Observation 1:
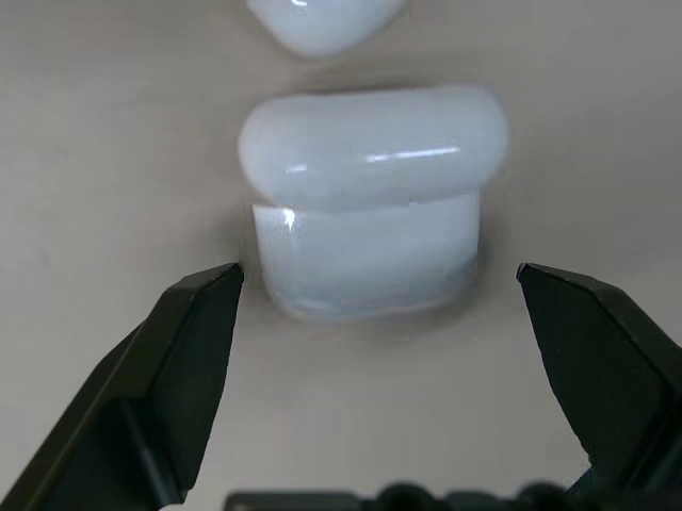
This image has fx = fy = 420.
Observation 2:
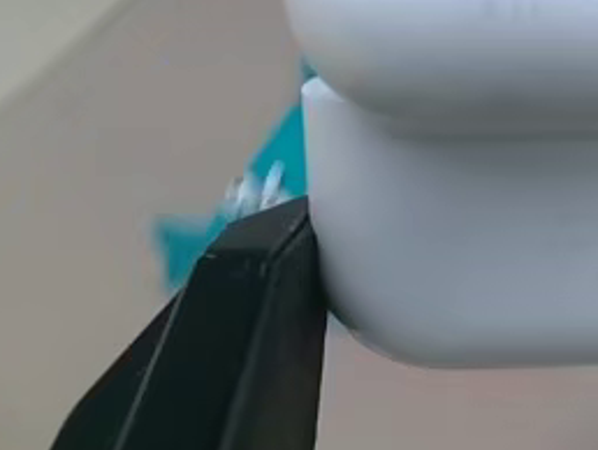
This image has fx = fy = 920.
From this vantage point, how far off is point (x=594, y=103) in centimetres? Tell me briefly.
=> I'd say 7.0 centimeters.
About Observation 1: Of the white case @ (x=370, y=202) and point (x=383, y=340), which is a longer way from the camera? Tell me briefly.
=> Point (x=383, y=340) is the more distant one.
